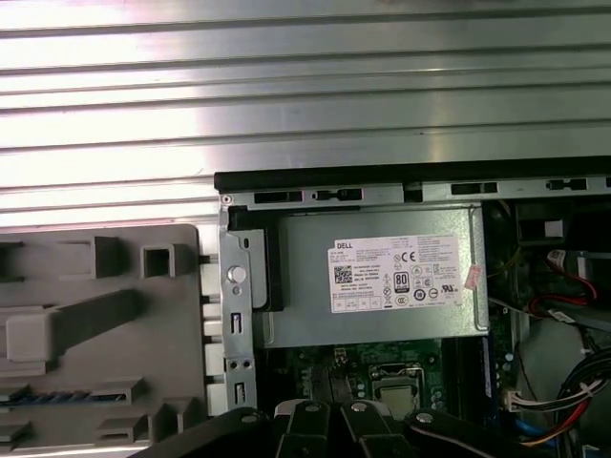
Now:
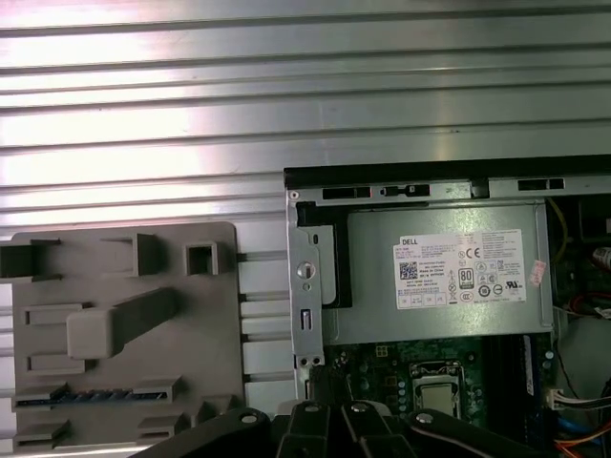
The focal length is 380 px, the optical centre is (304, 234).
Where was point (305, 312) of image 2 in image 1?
[235, 316]
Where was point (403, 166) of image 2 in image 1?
[335, 170]
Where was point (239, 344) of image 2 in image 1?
[200, 346]
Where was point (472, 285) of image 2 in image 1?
[407, 289]
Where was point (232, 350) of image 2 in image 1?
[193, 352]
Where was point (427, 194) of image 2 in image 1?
[359, 198]
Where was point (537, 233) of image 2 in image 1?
[473, 237]
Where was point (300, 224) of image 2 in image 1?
[230, 228]
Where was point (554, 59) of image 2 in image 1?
[517, 61]
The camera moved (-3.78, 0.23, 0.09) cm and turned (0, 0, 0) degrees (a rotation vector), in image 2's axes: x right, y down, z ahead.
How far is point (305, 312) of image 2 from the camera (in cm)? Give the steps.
Match in image 1: (235, 316)
Lens distortion: small
Without the rotation = (235, 316) rotated by (0, 0, 0) degrees = (235, 316)
Shift in x = 235 - 305 = -70 px
Pixels from centre = 235 - 304 = -69 px
Depth = (focal length * move right - pixels from centre * move ahead) / shift = (380 * (-3.78) - (-69) * 0.09) / (-70) = (-1436.4 - (-6.21)) / (-70) = -1430.19 / (-70) = 20.4 cm
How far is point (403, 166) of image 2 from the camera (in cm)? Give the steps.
Match in image 1: (335, 170)
Lens distortion: small
Without the rotation = (335, 170) rotated by (0, 0, 0) degrees = (335, 170)
Shift in x = 335 - 403 = -68 px
Pixels from centre = 335 - 304 = 31 px
Depth = (focal length * move right - pixels from centre * move ahead) / shift = (380 * (-3.78) - 31 * 0.09) / (-68) = (-1436.4 - 2.79) / (-68) = -1439.19 / (-68) = 21.2 cm
